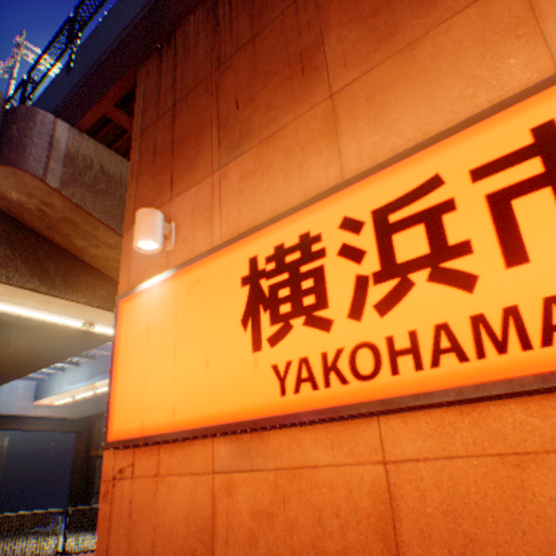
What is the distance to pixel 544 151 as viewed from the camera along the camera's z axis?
2.38m

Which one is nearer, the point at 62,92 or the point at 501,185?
the point at 501,185

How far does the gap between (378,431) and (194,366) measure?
5.56ft

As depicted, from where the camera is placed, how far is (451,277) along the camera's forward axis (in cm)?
249

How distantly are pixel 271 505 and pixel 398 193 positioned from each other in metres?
2.35

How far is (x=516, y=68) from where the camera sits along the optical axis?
112 inches

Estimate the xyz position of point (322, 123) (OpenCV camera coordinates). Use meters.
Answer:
(0.39, -1.35, 3.83)

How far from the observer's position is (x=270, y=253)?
3.48 m

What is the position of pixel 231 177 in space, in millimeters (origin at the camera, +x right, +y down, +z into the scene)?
(-483, -1035, 4456)

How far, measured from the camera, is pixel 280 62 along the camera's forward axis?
450 centimetres

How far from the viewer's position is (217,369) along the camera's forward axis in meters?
3.48

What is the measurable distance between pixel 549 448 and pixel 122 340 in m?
3.87

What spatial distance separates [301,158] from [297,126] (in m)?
0.38

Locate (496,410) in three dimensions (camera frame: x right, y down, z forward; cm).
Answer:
(117, 72, 231)

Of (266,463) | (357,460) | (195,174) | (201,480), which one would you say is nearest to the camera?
(357,460)

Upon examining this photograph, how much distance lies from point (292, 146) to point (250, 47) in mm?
1743

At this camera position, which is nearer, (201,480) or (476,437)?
(476,437)

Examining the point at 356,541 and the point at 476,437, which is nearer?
the point at 476,437

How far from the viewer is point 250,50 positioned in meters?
4.93

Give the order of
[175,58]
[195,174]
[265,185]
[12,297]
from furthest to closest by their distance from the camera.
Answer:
[12,297] > [175,58] > [195,174] > [265,185]

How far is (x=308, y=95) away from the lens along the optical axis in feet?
13.3

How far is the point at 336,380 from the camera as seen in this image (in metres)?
2.76

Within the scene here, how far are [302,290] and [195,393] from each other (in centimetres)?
131
